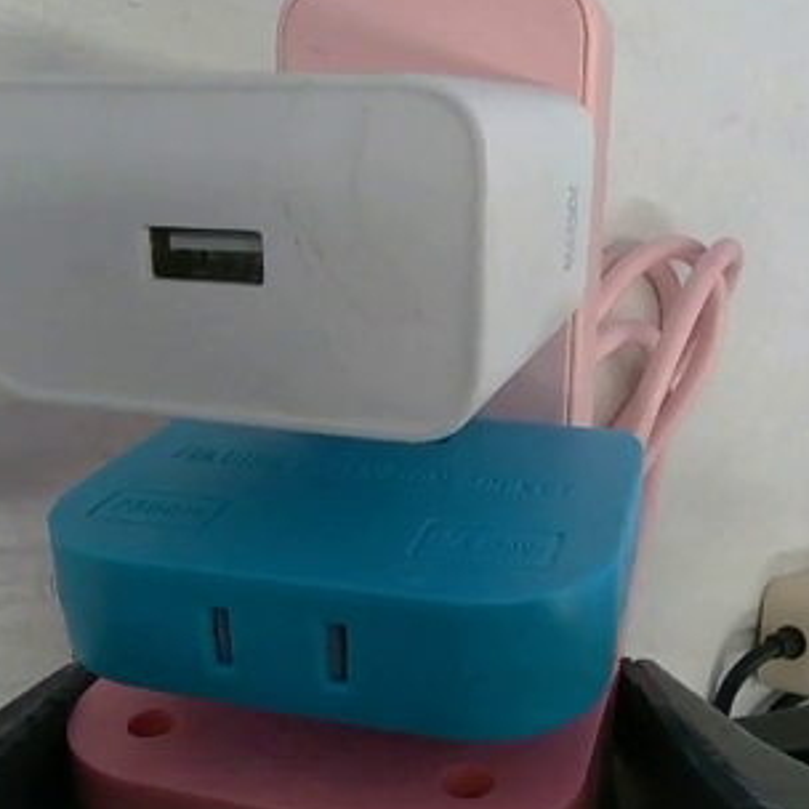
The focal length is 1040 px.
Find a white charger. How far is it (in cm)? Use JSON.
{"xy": [331, 254], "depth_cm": 9.4}
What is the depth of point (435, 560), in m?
0.11
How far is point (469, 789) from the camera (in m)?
0.12
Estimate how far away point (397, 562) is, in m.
0.11
